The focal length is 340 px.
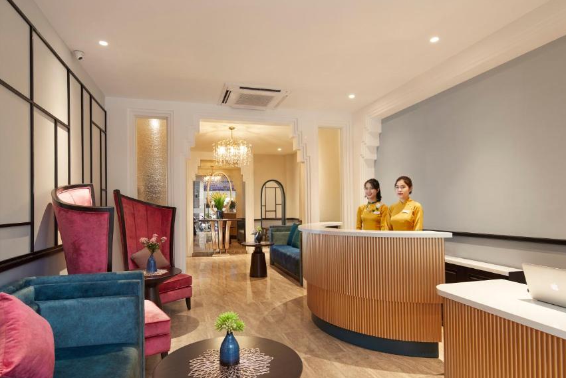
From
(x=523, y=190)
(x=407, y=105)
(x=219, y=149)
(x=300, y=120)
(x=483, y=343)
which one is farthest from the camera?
(x=219, y=149)

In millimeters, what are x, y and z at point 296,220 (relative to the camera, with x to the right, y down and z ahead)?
(408, 1001, 10689)

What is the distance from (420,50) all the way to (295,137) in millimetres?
2564

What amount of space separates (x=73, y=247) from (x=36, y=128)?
3.22ft

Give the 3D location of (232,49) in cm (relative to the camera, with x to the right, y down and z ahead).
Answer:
(-53, -146, 363)

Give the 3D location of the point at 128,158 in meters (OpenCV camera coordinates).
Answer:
(-2.28, -0.45, 5.01)

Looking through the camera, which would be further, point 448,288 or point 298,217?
point 298,217

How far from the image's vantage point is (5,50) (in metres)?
2.23

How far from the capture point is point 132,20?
9.97ft

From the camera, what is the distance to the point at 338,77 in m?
4.48

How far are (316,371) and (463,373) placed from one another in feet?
3.56

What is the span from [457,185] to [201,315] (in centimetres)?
361

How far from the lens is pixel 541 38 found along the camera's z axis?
314 centimetres

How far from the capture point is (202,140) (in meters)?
8.60

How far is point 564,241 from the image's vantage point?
3.13 metres

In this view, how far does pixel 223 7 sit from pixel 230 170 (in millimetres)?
8910

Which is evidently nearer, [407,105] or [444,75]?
[444,75]

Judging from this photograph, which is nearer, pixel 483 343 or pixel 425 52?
pixel 483 343

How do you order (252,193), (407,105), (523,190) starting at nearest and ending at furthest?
(523,190) → (407,105) → (252,193)

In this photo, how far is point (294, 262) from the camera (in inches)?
231

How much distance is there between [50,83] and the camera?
2984 mm

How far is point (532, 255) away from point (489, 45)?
2.15 m

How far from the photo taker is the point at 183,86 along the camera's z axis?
15.2 ft
